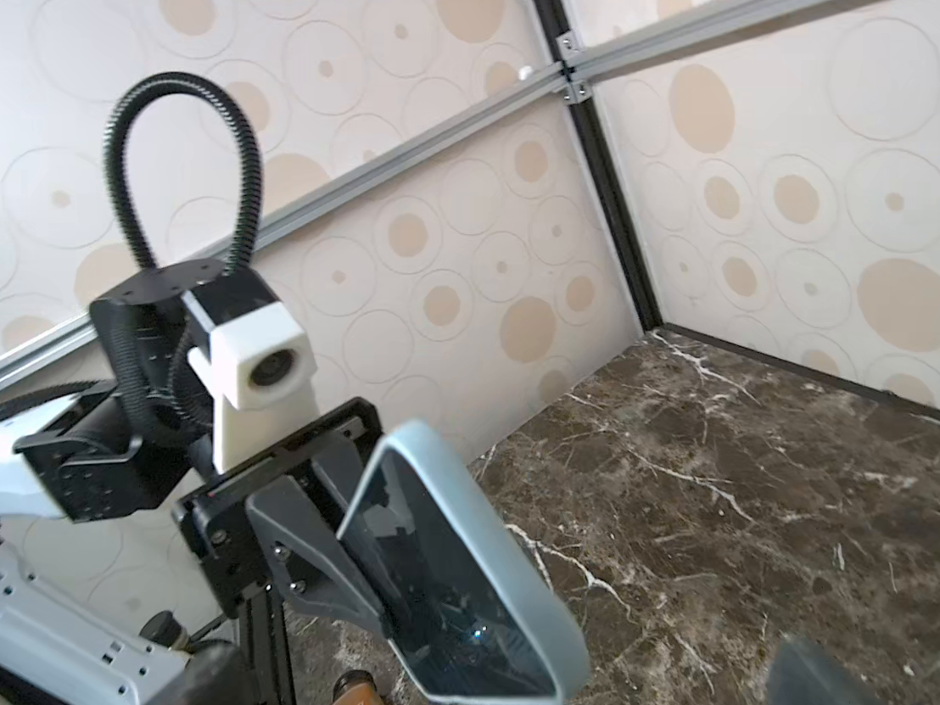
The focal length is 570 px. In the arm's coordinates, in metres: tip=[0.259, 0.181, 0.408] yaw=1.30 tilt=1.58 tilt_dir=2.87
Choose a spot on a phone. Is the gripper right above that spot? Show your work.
Phone: pixel (484, 629)
Spot straight below the gripper: below the picture
Offset right in the picture ≈ -0.017 m
Offset up in the picture ≈ 0.037 m
Picture right, in the arm's axes = (cos(yaw), sin(yaw)) = (cos(1.30), sin(1.30)) = (0.267, 0.964)
Picture up, in the arm's axes = (-sin(yaw), cos(yaw)) = (-0.964, 0.267)
Move = offset right × picture right + offset up × picture up = -0.017 × (0.267, 0.964) + 0.037 × (-0.964, 0.267) = (-0.040, -0.007) m
New position = tip + move = (0.259, 0.181) + (-0.040, -0.007) = (0.219, 0.174) m
Length of the move = √((-0.040)² + (-0.007)²) = 0.041 m
Lined up (within 0.02 m)? 0.041 ≥ 0.02, so no
